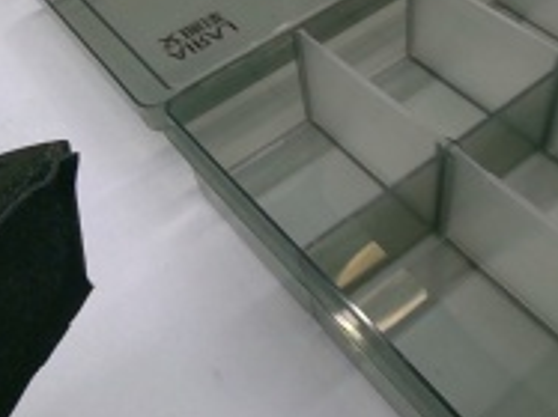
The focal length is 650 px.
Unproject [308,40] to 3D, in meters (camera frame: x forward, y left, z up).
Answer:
(0.192, -0.009, 0.051)

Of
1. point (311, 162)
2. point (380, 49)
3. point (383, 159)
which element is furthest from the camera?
point (380, 49)

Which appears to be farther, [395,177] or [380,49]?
[380,49]

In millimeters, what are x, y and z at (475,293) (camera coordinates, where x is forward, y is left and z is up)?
(182, -56, -24)

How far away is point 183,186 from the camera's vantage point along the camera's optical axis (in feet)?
0.725

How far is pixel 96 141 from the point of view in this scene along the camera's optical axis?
0.782ft

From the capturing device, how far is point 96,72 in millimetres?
260

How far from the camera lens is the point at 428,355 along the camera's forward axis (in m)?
0.174

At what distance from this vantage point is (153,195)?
22.0 cm

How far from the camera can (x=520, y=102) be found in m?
0.171

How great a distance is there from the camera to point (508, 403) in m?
0.164

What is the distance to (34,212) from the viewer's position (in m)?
0.081

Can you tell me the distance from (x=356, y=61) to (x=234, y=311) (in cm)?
10.8

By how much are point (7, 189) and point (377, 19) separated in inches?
7.82

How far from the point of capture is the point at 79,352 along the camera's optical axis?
0.627 feet

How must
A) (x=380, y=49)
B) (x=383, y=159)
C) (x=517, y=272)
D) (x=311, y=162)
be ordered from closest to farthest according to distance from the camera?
(x=517, y=272)
(x=383, y=159)
(x=311, y=162)
(x=380, y=49)

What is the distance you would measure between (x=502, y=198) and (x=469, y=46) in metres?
0.073

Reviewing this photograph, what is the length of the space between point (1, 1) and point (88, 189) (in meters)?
0.127

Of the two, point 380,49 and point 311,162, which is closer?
point 311,162

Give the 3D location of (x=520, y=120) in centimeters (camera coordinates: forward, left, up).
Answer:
(17.9, -6.9, 2.5)

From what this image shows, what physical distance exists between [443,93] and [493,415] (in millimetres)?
114

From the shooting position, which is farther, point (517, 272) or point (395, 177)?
point (395, 177)

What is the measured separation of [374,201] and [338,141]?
0.065 meters
